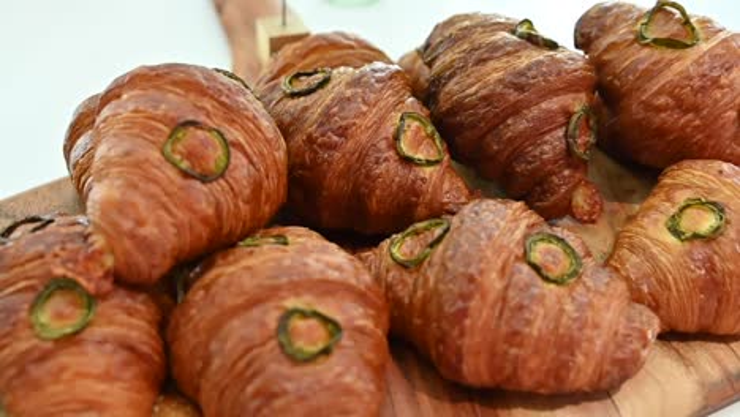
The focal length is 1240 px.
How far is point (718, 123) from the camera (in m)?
0.641
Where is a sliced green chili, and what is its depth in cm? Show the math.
Position in the image: (302, 346)
Edges: (277, 332), (340, 337)
Span in pixels = √((340 - 277)² + (337 - 332)²) = 63 px
Real span ≈ 2.6 cm
Distance from the camera = focal length · real span / span in pixels = 1240 · 2.6 / 63 = 51.2 cm
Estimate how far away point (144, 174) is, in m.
0.518
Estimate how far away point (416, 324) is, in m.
0.555
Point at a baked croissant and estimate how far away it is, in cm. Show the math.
Position in the image: (511, 302)
Edges: (359, 255), (647, 353)
Span in pixels = √((647 - 359)² + (353 - 255)²) = 304 px
Real span ≈ 13.2 cm
Distance from the camera = focal length · real span / span in pixels = 1240 · 13.2 / 304 = 53.8 cm
